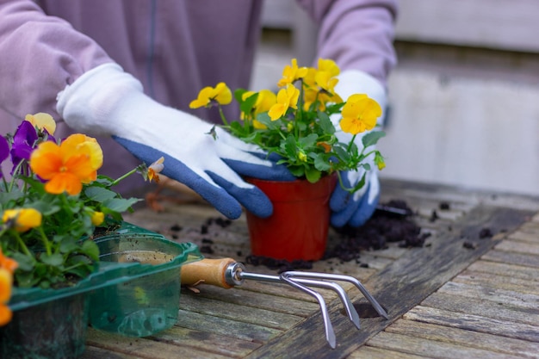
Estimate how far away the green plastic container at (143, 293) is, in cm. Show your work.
Edge pixels: (100, 257), (201, 257)
True size: about 9.1 cm
Size in pixels = 201 - 100 = 101 px
Focal length: about 1270 px
Distance = focal length * true size / size in pixels = 1270 * 9.1 / 101 = 114.4 cm
